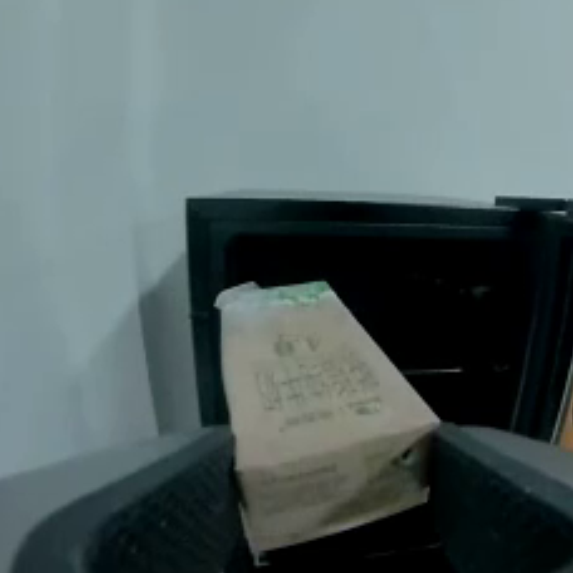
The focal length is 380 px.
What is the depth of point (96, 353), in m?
0.64
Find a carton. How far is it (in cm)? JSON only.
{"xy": [315, 408], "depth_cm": 9.8}
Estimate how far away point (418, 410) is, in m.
0.10
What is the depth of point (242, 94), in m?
0.64
